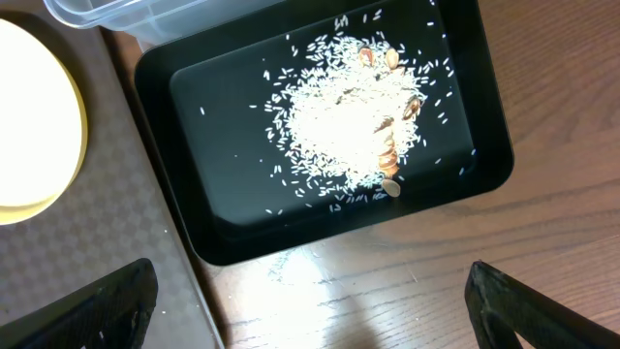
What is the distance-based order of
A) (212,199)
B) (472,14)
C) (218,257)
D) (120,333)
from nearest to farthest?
(120,333), (472,14), (218,257), (212,199)

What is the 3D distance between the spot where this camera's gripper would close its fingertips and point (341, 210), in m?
0.20

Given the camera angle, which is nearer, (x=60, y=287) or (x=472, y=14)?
(x=472, y=14)

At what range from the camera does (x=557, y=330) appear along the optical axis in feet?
0.20

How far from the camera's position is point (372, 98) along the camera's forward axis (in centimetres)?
28.0

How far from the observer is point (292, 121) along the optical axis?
0.941 ft

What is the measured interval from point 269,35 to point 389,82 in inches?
4.49

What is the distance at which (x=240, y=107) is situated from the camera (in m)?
0.29

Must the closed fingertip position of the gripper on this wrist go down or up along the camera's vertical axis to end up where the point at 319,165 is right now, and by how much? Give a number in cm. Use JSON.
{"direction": "up", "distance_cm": 4.2}

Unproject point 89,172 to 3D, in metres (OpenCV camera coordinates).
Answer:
(-0.210, -0.001, 0.302)

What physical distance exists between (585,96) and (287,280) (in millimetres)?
319

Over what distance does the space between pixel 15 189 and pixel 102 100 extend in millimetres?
125

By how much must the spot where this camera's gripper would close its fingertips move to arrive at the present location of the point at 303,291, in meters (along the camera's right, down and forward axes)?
(-0.003, 0.082, 0.216)

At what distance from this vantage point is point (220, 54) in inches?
11.10

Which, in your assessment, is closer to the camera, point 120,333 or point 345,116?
point 120,333

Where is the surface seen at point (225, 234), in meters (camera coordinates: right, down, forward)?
(-0.079, 0.059, 0.304)

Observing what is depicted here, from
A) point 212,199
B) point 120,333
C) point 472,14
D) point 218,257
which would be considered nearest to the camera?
point 120,333

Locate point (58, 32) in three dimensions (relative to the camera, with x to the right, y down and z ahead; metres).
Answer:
(-0.228, -0.129, 0.286)

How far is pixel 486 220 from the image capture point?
0.29 metres

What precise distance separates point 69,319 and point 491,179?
0.929 ft

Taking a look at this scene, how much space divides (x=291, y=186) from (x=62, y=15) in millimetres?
201

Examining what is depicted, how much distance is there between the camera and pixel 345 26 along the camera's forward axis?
0.902ft

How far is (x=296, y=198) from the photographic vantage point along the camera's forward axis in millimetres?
297

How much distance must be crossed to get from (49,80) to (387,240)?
34.5 centimetres

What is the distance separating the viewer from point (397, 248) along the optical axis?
0.987 ft

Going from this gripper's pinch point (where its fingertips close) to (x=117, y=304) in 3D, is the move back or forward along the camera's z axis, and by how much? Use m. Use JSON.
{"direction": "back", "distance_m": 0.017}
